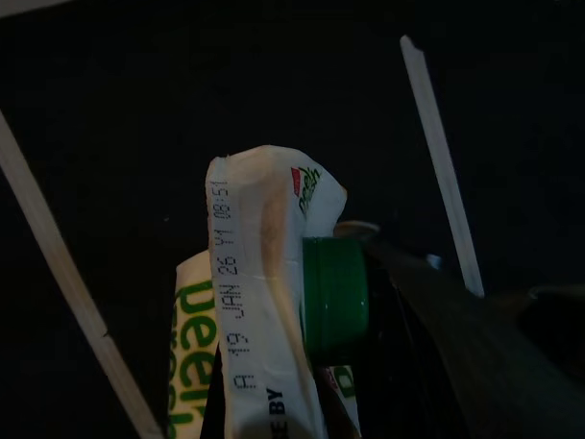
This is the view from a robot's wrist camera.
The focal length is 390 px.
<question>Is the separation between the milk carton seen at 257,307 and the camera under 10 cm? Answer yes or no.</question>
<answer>yes</answer>
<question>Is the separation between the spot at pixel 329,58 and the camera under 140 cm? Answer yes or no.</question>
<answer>yes</answer>
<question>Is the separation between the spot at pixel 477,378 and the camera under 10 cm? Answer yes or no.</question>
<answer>yes</answer>
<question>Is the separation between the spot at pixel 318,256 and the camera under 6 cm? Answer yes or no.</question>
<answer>no</answer>
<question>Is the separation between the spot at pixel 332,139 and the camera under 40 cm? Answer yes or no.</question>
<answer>no</answer>
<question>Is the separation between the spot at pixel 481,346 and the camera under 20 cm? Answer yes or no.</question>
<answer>yes</answer>
